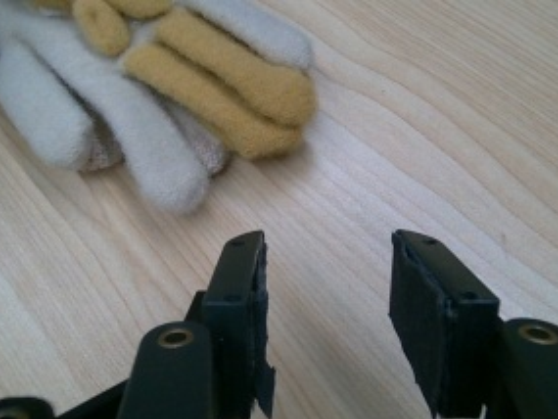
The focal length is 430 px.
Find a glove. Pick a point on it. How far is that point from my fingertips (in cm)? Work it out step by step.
Where the fingertips would meet: at (326, 259), depth ≈ 11.2 cm
Glove: at (93, 120), depth ≈ 15.1 cm
Forward = object depth - fingertip depth = 15.1 - 11.2 = 3.9 cm
Right of the fingertips ≈ -8.0 cm
Down from the fingertips ≈ -4.7 cm
Straight-line distance = √(forward² + right² + down²) = √(3.9² + (-8.0)² + (-4.7)²) = 10.1 cm
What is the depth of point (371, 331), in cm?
14.0
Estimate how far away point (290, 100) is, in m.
0.149
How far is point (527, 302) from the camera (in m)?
0.143
